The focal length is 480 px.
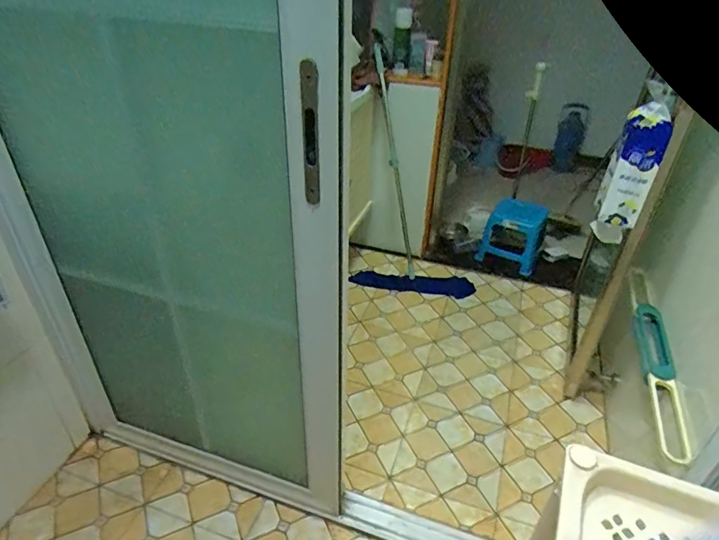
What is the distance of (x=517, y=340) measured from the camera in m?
2.018

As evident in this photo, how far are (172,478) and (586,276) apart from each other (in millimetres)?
1758

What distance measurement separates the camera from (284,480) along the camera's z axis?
1.420 meters

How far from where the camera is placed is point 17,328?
139.8 centimetres

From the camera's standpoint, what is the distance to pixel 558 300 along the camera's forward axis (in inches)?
87.50

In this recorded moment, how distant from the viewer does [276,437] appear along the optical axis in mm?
1412

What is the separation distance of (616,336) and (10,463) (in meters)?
2.051

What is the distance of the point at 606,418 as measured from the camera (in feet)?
5.369

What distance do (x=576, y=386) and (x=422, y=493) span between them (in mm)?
699

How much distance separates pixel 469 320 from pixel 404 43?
1.201 metres

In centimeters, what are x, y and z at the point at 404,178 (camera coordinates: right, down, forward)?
(21.6, -43.7, 231.3)

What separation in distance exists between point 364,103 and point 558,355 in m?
1.300

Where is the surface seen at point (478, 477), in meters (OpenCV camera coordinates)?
(0.367, 0.640, 1.493)

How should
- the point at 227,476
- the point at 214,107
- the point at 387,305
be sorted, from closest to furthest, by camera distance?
the point at 214,107 → the point at 227,476 → the point at 387,305

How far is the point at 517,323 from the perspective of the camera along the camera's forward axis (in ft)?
6.804

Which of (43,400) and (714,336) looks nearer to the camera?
(714,336)

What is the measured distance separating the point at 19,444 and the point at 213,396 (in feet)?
2.261

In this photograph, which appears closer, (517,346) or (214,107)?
(214,107)

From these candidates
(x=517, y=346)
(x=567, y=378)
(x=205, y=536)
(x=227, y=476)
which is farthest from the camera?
(x=517, y=346)

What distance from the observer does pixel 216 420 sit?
1472mm

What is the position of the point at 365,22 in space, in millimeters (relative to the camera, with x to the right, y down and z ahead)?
(20, -905, 1767)

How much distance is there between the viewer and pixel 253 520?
136.5 cm

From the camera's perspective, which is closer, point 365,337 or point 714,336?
point 714,336
